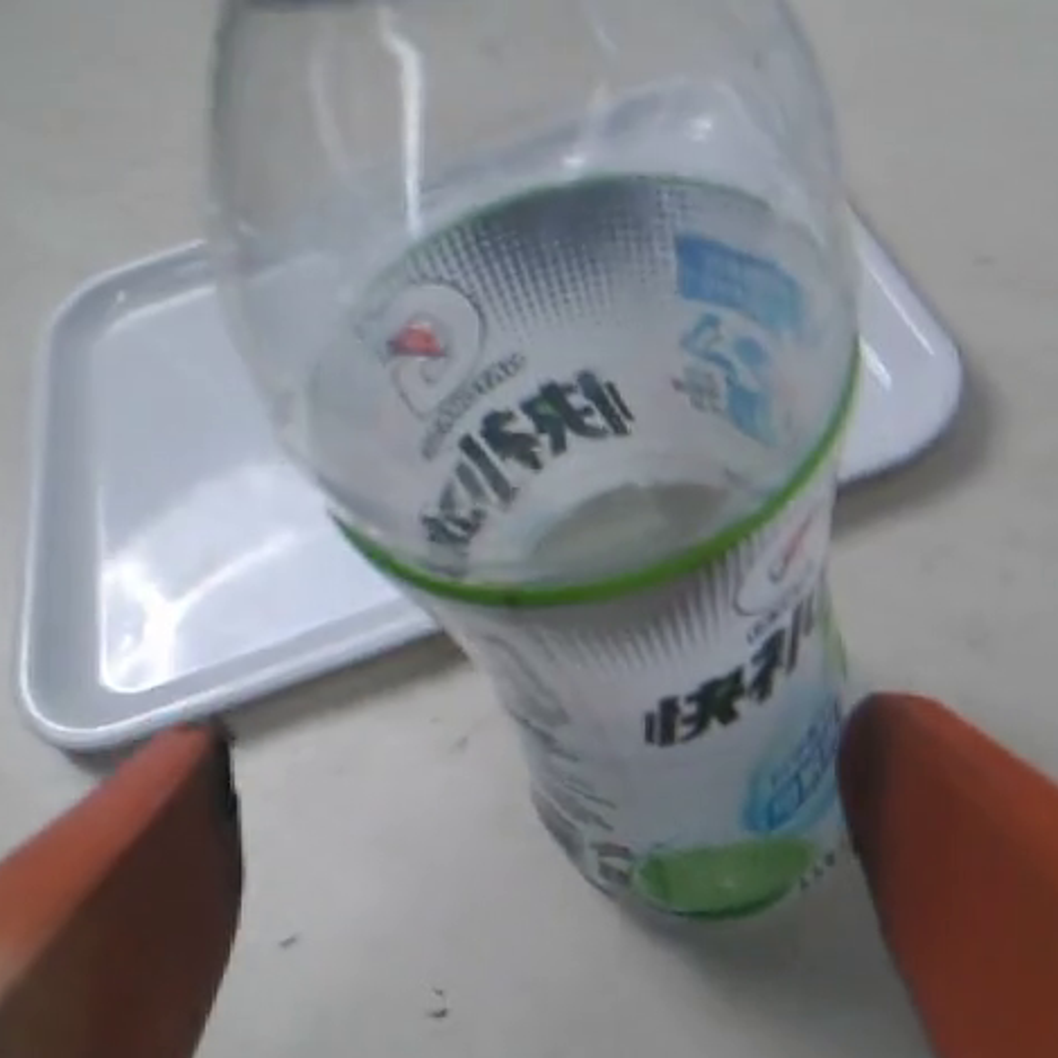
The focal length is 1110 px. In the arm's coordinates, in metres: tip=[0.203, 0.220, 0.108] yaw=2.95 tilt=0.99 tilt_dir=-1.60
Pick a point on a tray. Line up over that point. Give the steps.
Tray: at (143, 567)
Going straight down, the gripper lands at: (693, 1037)
Error right in the picture ≈ -0.157 m
Error up in the picture ≈ 0.134 m
Picture right, in the arm's axes = (cos(yaw), sin(yaw)) = (cos(2.95), sin(2.95)) = (-0.982, 0.190)
Picture up, in the arm's axes = (-sin(yaw), cos(yaw)) = (-0.190, -0.982)
Move = error right × picture right + error up × picture up = -0.157 × (-0.982, 0.190) + 0.134 × (-0.190, -0.982) = (0.129, -0.161) m
New position = tip + move = (0.203, 0.220) + (0.129, -0.161) = (0.332, 0.059) m
Distance to move = √(0.129² + (-0.161)²) = 0.206 m
Lined up to begin with (within 0.02 m)? 0.206 ≥ 0.02, so no
